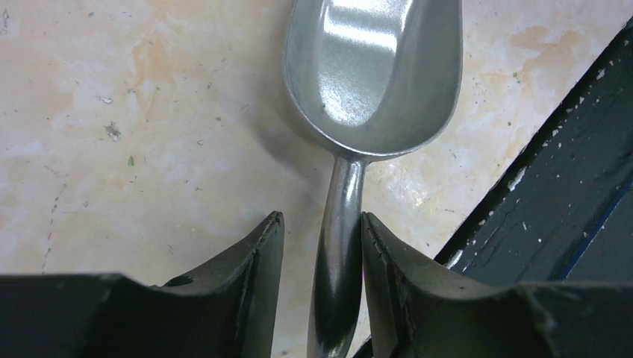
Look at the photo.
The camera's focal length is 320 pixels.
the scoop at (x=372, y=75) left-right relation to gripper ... Right
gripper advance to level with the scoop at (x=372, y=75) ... 6.7 centimeters
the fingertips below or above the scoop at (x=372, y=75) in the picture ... Below
